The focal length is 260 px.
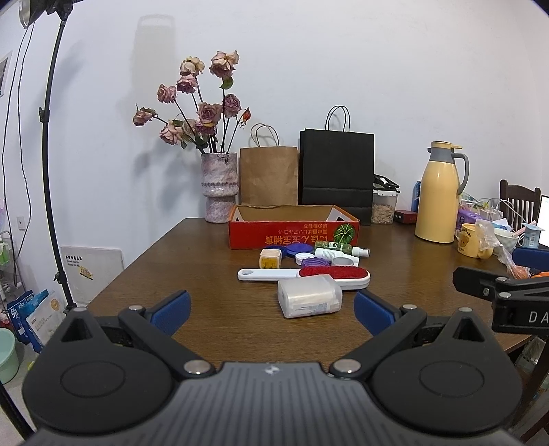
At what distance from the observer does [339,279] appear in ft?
1.382

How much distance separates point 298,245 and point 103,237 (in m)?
0.935

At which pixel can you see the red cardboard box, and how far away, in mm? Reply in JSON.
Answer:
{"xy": [292, 233], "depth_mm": 627}

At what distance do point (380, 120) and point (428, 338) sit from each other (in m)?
1.018

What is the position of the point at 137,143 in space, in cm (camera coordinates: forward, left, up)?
(90.5, 56.0, 35.1)

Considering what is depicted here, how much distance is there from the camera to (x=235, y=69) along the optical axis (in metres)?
0.840

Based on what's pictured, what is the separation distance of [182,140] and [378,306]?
2.592 ft

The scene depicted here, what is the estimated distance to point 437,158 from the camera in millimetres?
652

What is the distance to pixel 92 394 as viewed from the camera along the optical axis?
0.039 meters

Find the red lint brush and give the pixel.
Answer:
(304, 272)

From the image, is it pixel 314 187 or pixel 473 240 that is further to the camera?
pixel 314 187

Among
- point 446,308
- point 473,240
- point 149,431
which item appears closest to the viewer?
point 149,431

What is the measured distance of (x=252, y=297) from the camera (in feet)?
1.352

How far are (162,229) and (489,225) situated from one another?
112.0cm

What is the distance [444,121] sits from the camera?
0.895m

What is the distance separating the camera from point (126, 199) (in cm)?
96.5

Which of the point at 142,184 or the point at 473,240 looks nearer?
the point at 473,240

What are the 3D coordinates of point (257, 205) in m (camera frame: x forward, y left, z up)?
(0.838, 0.053, 0.078)

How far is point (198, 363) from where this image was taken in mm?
60
